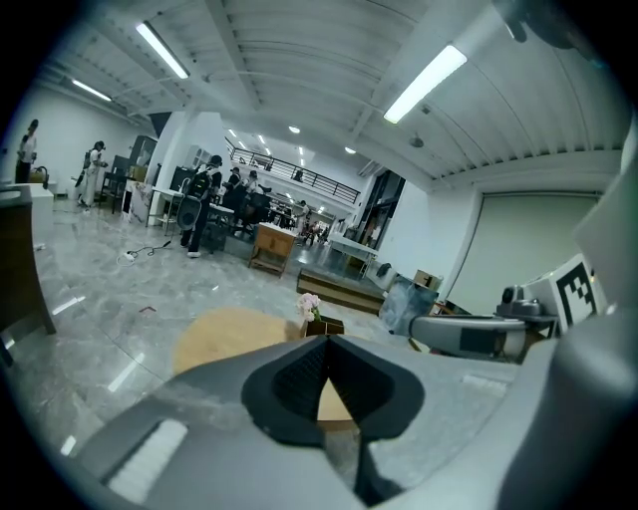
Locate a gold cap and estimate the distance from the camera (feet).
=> I can't answer that: there isn't a gold cap in the photo.
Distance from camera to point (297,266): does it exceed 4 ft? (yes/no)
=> yes
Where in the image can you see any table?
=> (219,335)
